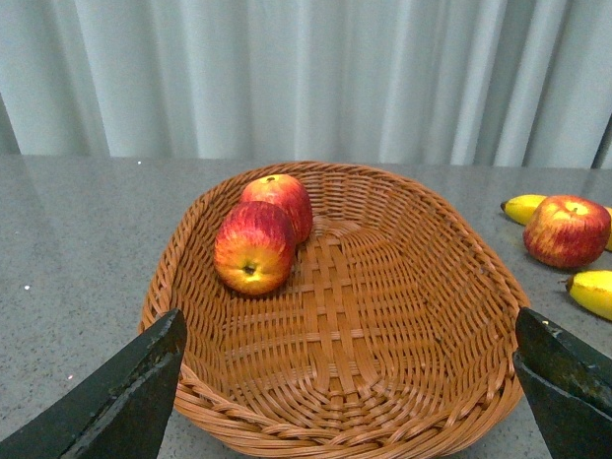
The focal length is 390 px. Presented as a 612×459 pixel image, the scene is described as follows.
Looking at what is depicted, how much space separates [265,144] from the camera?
2.234ft

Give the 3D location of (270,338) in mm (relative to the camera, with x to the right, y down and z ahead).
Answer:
(-26, 79, 285)

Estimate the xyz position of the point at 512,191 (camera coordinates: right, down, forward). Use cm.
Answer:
(29.8, -5.5, 56.0)

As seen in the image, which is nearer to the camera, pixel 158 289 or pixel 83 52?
pixel 158 289

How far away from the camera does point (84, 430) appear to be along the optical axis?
62 millimetres

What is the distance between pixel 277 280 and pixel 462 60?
48.2 cm

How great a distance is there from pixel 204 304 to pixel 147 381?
219mm

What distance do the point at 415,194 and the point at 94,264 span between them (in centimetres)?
32.4

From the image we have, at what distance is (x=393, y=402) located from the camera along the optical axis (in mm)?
237

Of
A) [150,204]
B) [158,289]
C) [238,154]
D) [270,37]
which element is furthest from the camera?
[238,154]

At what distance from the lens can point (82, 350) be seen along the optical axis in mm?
288

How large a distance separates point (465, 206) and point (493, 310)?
29.6 cm

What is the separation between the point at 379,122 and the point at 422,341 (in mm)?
439

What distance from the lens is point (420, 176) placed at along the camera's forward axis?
61.2 centimetres

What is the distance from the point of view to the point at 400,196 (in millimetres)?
402

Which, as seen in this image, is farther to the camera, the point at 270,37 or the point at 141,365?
the point at 270,37

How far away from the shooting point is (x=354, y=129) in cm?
66.4

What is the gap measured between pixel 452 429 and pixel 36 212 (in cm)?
52.3

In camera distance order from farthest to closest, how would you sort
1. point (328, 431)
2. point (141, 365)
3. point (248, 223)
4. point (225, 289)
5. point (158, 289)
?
1. point (225, 289)
2. point (248, 223)
3. point (158, 289)
4. point (328, 431)
5. point (141, 365)

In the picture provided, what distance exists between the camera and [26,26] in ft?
1.889

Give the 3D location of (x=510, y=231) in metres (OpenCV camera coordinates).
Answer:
(0.240, 0.003, 0.455)

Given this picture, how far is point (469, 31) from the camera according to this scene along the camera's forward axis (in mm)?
572
